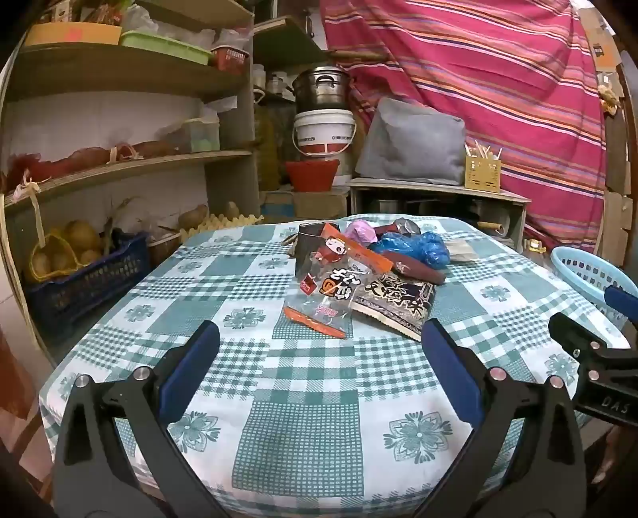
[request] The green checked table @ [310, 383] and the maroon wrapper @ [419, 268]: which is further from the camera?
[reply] The maroon wrapper.
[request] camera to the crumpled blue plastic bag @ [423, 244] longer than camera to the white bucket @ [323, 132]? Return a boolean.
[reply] False
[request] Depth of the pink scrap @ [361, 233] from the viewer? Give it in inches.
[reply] 14.7 in.
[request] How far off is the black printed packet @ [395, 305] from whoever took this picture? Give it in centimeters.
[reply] 23.4 cm.
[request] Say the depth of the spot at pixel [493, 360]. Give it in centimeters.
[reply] 16.8 cm.
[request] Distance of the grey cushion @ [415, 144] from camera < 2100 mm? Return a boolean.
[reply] True
